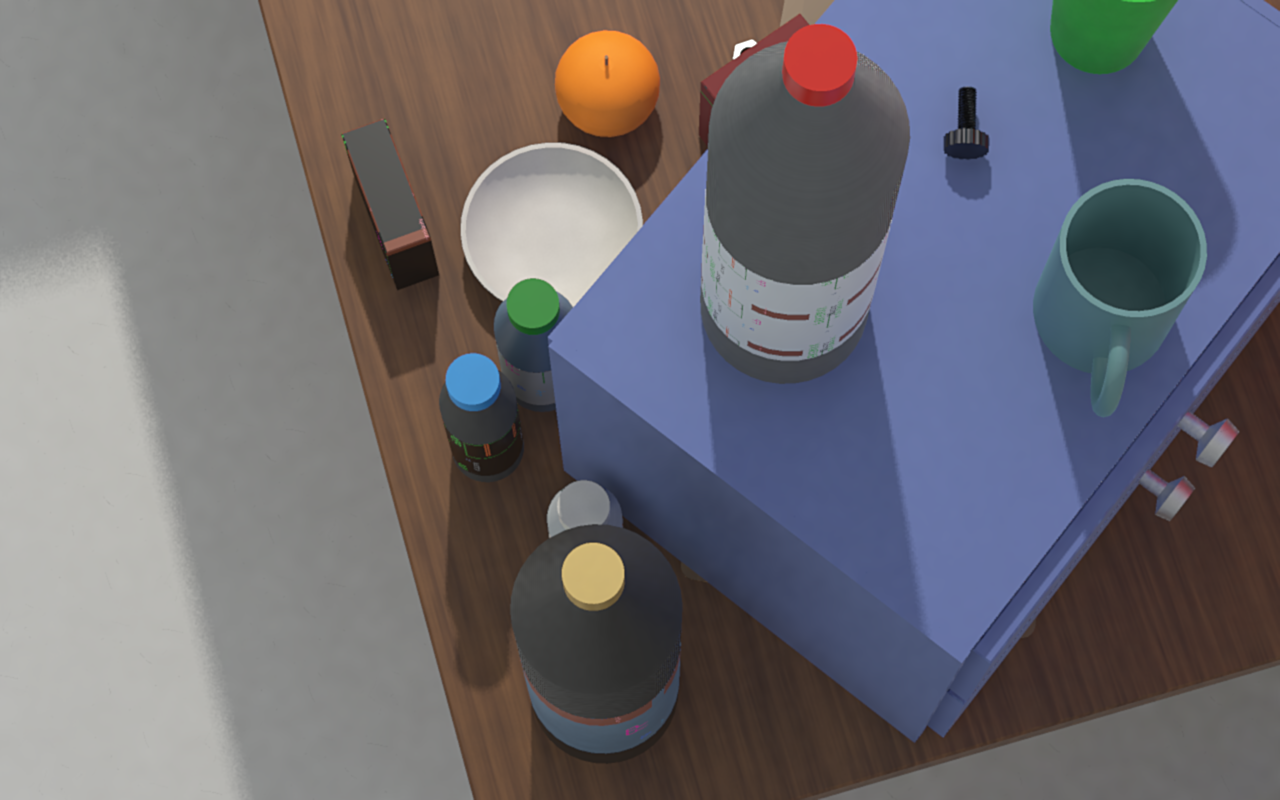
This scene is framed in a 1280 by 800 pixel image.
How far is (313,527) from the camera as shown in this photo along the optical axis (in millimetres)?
2372

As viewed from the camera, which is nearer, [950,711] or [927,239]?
[927,239]

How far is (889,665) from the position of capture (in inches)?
55.91

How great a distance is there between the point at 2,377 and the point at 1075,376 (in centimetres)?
134.3

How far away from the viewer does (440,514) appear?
158.4 cm

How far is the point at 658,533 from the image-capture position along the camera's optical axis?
1.55 metres

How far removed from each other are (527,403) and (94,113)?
1045mm

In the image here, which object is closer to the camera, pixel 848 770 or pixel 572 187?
pixel 848 770

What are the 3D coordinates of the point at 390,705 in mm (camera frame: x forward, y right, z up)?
(2325, -223, -273)

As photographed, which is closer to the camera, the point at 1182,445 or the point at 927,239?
the point at 927,239

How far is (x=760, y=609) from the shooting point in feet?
5.02

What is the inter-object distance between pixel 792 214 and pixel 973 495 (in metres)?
0.27

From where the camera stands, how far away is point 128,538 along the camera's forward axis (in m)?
2.37

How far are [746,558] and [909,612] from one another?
15.4cm

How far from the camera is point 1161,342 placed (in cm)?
133.7

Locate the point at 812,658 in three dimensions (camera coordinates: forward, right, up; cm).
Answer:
(154.4, 10.2, -15.3)

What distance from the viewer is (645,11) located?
1.68m
